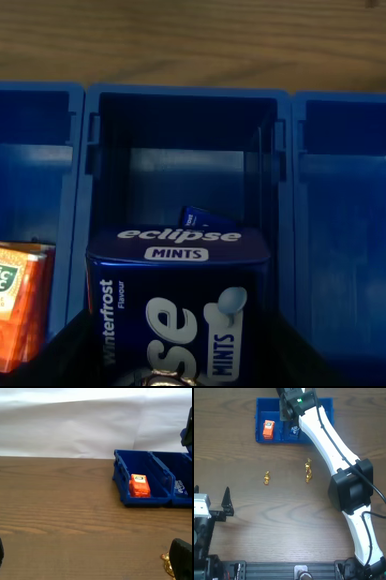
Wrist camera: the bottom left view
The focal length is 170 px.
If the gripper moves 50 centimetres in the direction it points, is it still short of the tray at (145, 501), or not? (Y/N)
N

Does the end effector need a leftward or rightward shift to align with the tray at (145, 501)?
right

